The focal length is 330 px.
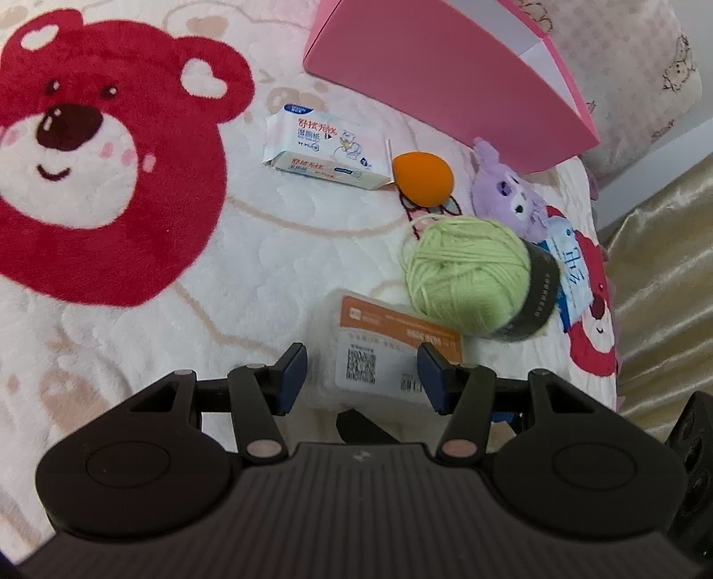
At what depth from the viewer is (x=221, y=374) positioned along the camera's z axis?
0.148 m

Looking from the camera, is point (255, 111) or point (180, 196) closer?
point (180, 196)

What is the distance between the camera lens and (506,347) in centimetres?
25.7

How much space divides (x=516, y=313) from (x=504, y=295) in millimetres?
16

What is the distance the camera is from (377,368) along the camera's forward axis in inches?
5.83

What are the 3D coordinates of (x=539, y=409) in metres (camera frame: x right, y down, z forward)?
(0.046, 0.034, 0.071)

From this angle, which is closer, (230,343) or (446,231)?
(230,343)

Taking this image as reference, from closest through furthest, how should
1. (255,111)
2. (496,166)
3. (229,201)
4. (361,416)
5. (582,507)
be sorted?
1. (582,507)
2. (361,416)
3. (229,201)
4. (255,111)
5. (496,166)

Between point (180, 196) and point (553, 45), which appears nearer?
point (180, 196)

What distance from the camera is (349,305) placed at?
0.155 metres

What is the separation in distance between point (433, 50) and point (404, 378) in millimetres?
217

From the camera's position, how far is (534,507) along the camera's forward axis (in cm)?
4.1

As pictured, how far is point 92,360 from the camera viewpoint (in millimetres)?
115

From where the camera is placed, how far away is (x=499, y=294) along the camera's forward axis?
6.78 inches

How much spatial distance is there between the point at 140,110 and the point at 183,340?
142 millimetres

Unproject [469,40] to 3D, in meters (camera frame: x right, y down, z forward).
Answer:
(0.077, -0.163, 0.180)

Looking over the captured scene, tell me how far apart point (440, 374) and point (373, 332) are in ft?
0.171

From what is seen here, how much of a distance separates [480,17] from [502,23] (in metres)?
0.032

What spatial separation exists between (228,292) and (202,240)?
3.1 cm

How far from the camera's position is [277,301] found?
174mm

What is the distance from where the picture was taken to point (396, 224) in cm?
23.3

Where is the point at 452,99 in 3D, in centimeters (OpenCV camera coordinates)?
(7.8, -14.6, 24.2)

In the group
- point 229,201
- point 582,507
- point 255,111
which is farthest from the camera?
point 255,111
